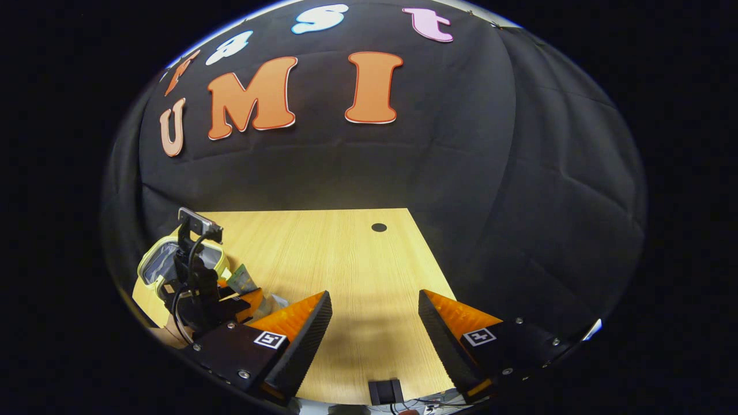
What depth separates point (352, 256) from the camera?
0.515 meters

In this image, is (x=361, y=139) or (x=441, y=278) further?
(x=361, y=139)

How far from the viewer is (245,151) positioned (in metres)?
0.542

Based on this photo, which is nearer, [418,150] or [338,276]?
[338,276]

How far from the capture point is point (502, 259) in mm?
616

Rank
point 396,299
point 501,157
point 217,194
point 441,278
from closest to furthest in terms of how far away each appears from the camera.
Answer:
point 396,299 < point 441,278 < point 501,157 < point 217,194

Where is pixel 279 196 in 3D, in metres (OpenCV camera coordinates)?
(-0.363, -0.074, 0.690)

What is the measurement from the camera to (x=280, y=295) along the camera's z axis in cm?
37.0

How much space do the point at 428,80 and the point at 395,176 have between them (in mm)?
444

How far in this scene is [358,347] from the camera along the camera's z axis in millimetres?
268

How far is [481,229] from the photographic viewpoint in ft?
2.379

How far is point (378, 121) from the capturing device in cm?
55.5

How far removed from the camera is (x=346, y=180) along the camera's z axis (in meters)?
0.682

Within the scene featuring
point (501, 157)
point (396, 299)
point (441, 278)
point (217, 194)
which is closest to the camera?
point (396, 299)

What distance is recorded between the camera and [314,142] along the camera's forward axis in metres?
0.574

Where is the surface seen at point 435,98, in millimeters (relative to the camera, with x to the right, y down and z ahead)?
(232, -457, 508)

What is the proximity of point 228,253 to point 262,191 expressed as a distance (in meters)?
0.317

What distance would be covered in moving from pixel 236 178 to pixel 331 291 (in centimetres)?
61.9

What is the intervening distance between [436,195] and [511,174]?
0.342 m

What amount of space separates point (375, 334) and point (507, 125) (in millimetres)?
818

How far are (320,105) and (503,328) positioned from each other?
67.4 centimetres

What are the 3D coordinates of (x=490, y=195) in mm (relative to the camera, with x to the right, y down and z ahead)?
(488, -79, 638)

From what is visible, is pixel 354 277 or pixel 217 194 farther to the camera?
pixel 217 194
